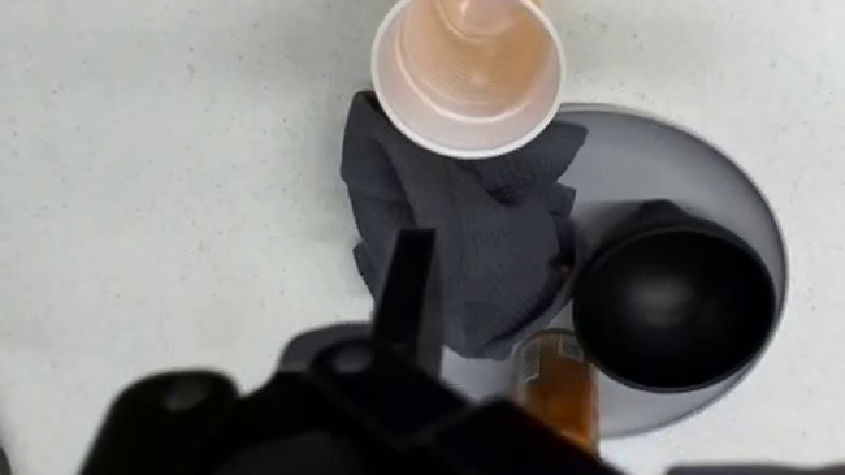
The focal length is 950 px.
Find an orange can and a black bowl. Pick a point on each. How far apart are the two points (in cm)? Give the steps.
Orange can: pixel (555, 385), depth ≈ 60.8 cm
Black bowl: pixel (675, 307), depth ≈ 60.2 cm
Offset in the image plane ≈ 9.1 cm
Depth offset = 60.8 - 60.2 = 0.6 cm
Straight-line distance = √(offset in the image plane² + depth offset²) = √(9.1² + 0.6²) = 9.1 cm
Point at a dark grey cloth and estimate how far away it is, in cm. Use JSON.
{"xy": [469, 245], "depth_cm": 52.4}
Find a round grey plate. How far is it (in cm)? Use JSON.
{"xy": [685, 167], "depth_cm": 59.6}
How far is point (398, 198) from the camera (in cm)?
53.7
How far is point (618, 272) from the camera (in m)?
0.583
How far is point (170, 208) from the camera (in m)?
0.632
